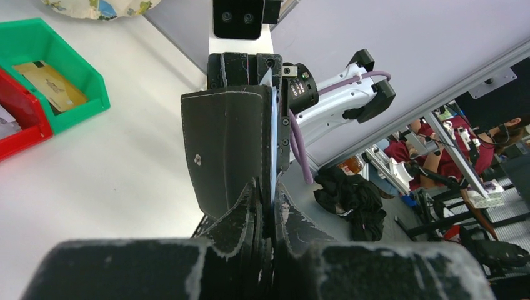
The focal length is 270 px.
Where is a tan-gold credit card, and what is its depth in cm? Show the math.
Location: (65, 96)
Opposite edges: (30, 62), (75, 106)
Span in pixels = sqrt((75 - 30)^2 + (106 - 62)^2) = 63 px
True span: about 11.0 cm
Distance from the camera = focal length * true span / span in pixels = 270 * 11.0 / 63 = 47.1 cm
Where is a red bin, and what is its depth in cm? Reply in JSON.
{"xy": [19, 101], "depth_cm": 40.8}
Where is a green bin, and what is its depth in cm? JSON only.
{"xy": [32, 43], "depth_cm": 48.1}
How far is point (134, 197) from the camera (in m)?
0.508
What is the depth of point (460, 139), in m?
1.087
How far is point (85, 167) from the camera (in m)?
0.475
